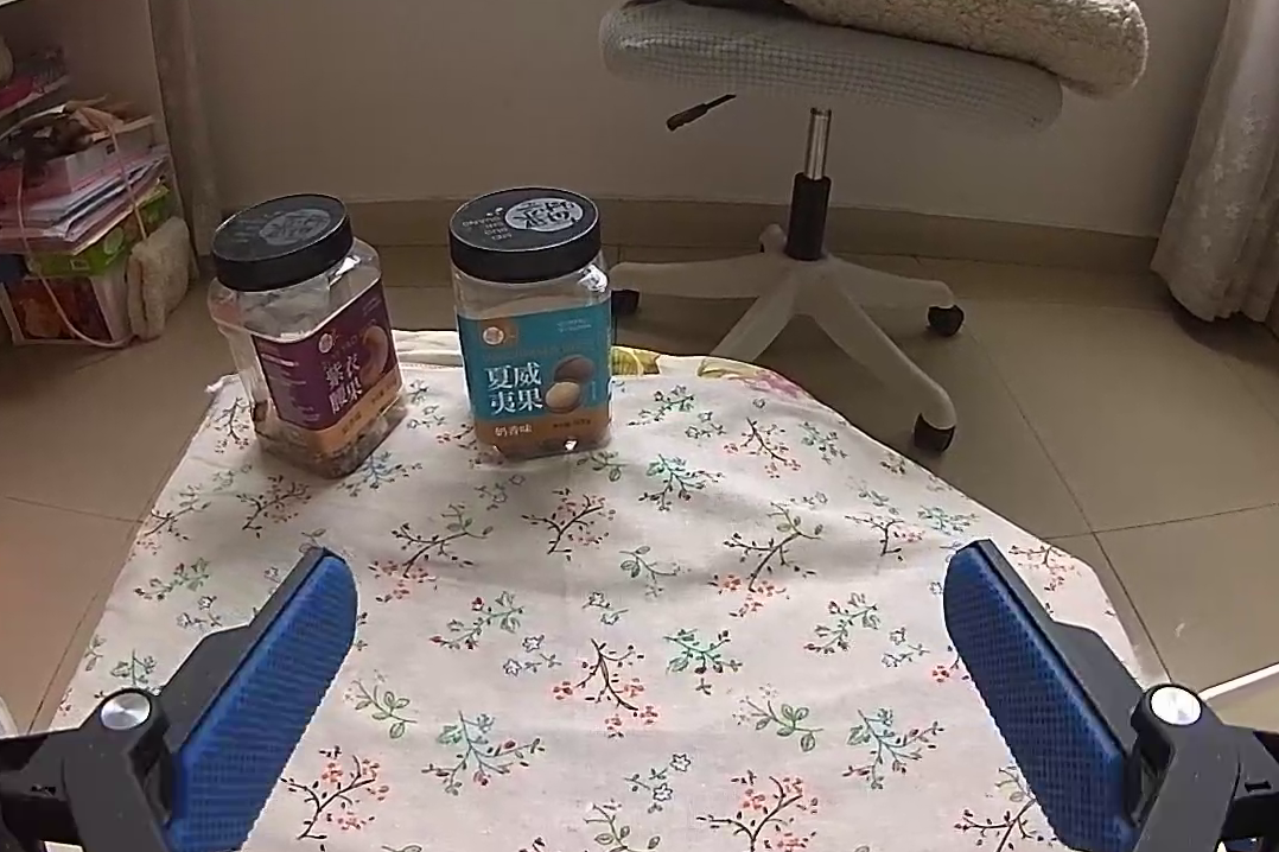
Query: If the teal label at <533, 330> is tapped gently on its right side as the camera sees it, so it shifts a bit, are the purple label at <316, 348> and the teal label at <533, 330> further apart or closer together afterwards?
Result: Closer together
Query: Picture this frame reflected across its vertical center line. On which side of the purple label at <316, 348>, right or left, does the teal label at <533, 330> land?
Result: Left
